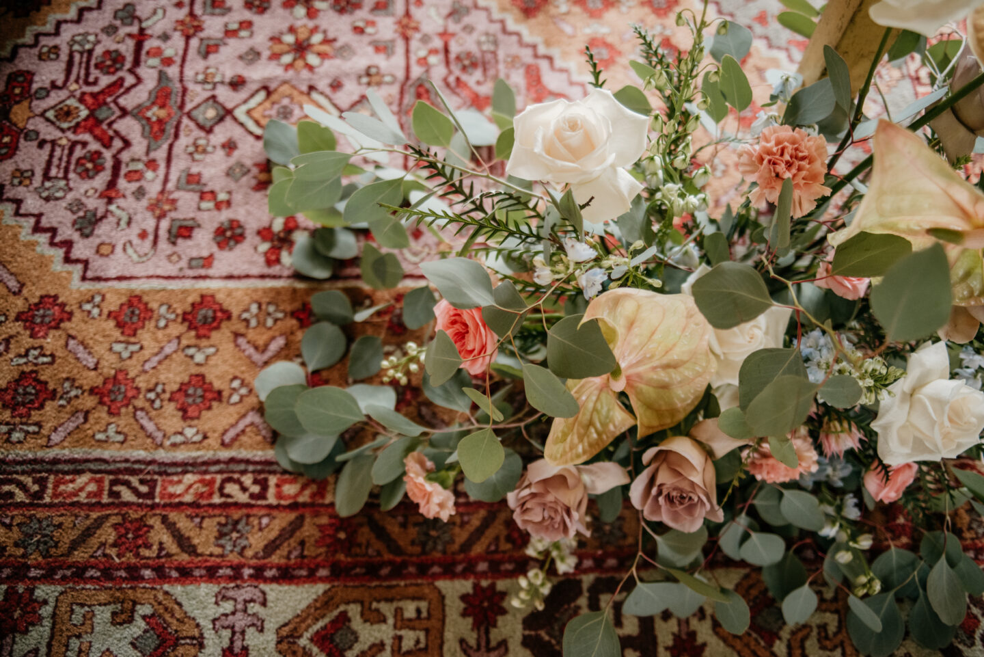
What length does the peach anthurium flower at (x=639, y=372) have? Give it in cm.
12.2 centimeters.
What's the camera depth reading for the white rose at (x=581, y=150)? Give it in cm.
38.4 centimeters.
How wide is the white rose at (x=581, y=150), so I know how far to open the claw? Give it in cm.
8.1 centimeters.
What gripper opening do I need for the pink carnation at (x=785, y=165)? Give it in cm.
5.6 centimeters.
